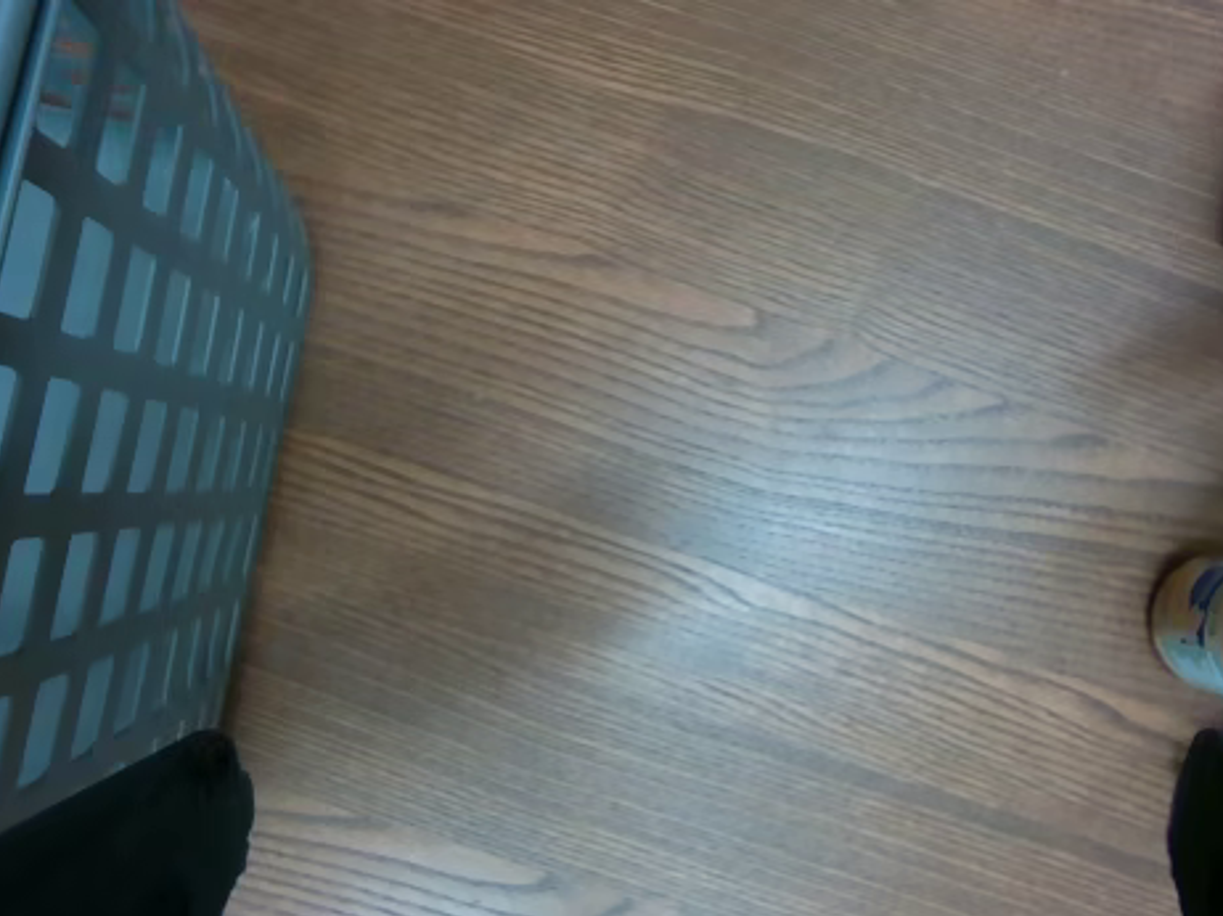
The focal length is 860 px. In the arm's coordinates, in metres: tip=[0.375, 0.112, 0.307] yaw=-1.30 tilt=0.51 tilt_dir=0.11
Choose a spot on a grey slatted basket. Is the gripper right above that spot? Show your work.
Grey slatted basket: at (67, 255)
Going straight down, the gripper lands at: (605, 583)
Gap right in the picture ≈ -0.114 m
Gap up in the picture ≈ 0.082 m
Picture right, in the arm's axes = (cos(yaw), sin(yaw)) = (cos(-1.30), sin(-1.30)) = (0.267, -0.964)
Picture up, in the arm's axes = (-sin(yaw), cos(yaw)) = (0.964, 0.267)
Move = gap right * picture right + gap up * picture up = -0.114 * (0.267, -0.964) + 0.082 * (0.964, 0.267) = (0.049, 0.132) m
New position = tip + move = (0.375, 0.112) + (0.049, 0.132) = (0.424, 0.244) m
Length of the move = sqrt(0.049^2 + 0.132^2) = 0.141 m
Lined up (within 0.02 m)? 0.141 >= 0.02, so no
